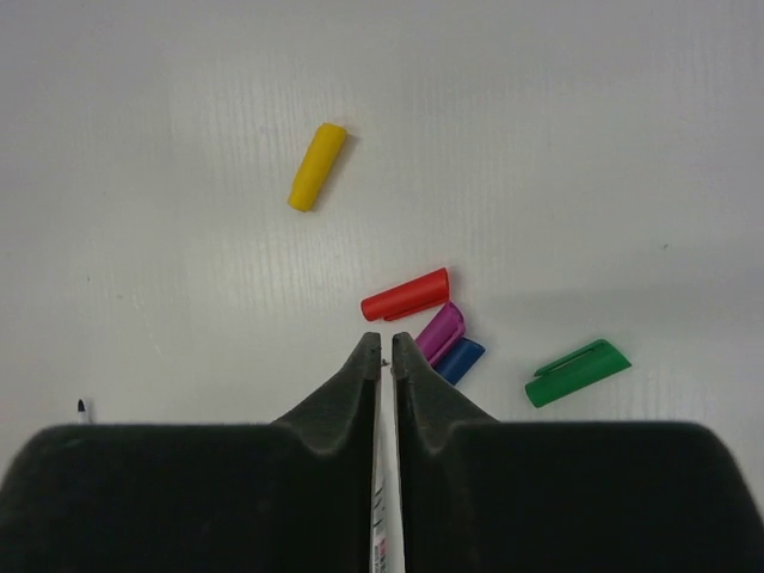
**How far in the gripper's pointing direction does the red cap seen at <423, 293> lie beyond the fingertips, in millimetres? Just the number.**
46

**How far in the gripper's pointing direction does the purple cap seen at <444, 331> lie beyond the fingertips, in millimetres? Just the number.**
32

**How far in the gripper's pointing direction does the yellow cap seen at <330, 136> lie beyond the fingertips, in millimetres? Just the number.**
103

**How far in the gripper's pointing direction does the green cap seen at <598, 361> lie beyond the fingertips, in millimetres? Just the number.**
14

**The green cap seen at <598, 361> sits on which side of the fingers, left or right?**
right

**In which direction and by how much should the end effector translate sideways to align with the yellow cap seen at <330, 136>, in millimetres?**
left by 25

